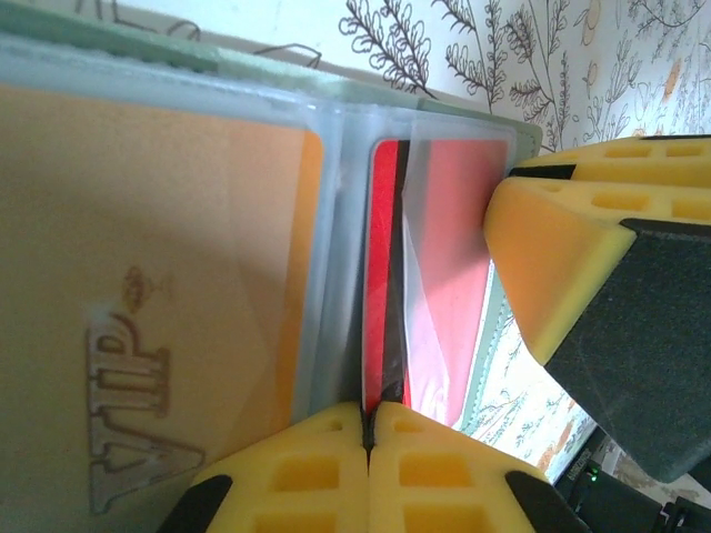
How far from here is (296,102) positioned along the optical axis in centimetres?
6.9

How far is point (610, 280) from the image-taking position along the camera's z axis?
0.076 m

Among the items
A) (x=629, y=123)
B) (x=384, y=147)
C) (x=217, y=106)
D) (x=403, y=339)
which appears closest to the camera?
(x=217, y=106)

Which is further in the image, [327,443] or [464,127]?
[464,127]

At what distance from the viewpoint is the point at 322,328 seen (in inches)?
3.42

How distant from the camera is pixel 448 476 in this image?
7.0 cm

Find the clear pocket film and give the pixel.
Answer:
(428, 178)

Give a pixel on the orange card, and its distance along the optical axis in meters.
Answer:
[167,244], 0.061 meters

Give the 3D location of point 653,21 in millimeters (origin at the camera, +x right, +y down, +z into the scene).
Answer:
(121, -101, 175)

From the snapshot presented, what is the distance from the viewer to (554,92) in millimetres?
132

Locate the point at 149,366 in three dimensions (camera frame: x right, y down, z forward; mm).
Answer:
(-31, 15, 64)

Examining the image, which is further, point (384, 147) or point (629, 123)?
point (629, 123)

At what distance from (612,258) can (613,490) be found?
1.256ft

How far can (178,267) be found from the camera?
0.063 m

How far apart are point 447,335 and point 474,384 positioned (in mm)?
44

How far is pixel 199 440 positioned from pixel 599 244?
77 millimetres

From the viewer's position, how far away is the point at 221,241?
0.066 metres

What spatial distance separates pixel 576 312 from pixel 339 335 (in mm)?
47

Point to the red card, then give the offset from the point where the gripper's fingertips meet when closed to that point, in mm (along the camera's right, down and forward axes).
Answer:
(450,255), offset (21, -37, 13)

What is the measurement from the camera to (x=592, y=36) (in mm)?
139
